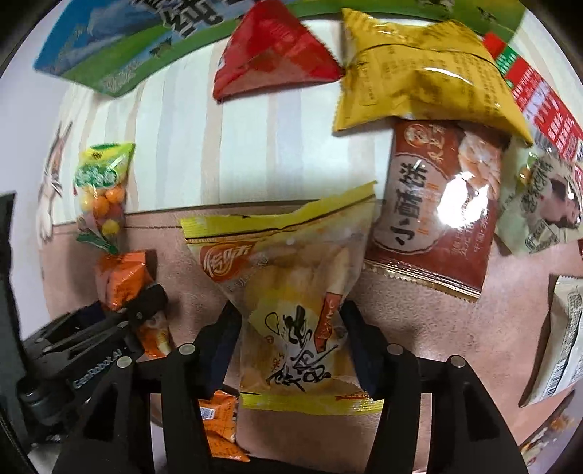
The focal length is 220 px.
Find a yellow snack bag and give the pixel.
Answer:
[291, 291]

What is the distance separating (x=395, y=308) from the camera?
88mm

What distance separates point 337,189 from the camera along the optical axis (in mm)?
94

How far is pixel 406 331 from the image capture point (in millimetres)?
86

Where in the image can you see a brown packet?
[436, 204]

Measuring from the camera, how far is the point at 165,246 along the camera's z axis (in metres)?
0.121

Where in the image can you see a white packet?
(562, 338)

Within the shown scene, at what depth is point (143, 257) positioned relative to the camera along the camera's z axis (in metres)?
0.118

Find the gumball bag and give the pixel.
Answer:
(102, 190)

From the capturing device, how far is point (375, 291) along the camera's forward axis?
9.0 cm

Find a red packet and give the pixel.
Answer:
[277, 51]

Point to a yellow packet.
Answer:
[419, 73]
